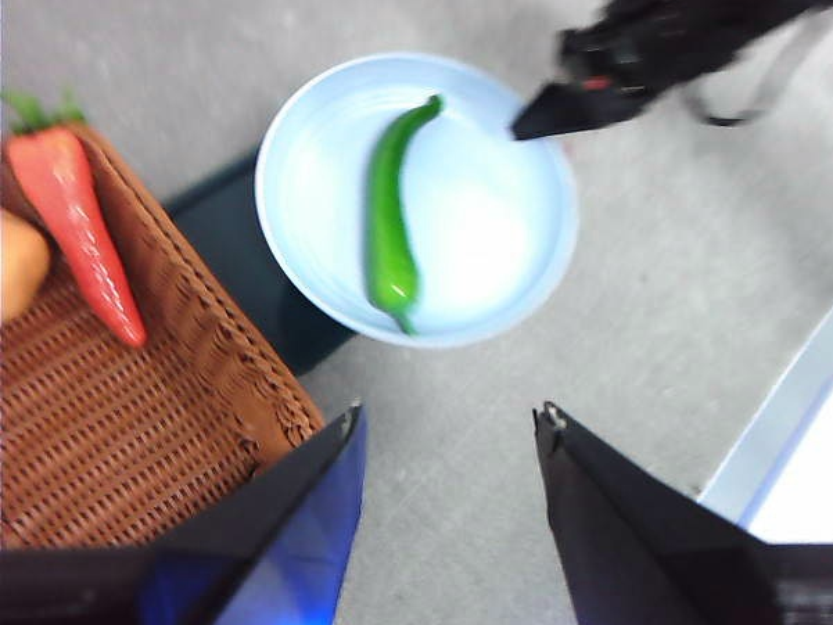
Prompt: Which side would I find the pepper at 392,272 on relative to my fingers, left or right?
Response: left

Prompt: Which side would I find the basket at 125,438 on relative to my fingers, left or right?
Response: left

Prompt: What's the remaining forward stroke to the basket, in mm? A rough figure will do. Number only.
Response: 219

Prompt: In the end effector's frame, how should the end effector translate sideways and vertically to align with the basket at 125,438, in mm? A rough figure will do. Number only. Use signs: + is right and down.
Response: (-197, 140)

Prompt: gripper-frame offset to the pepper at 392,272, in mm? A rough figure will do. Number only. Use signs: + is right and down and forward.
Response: (-38, 49, 260)

